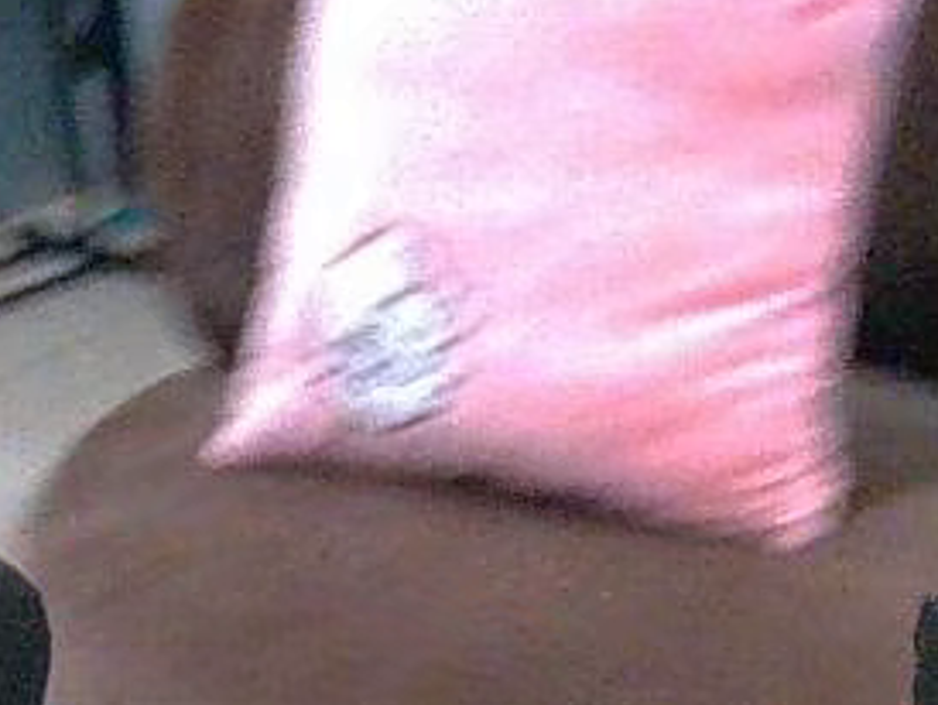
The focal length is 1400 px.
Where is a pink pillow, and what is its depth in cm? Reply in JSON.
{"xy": [607, 97], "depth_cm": 55.2}
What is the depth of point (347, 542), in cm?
60.6
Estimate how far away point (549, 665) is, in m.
0.53
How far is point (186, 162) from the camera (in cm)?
81.7
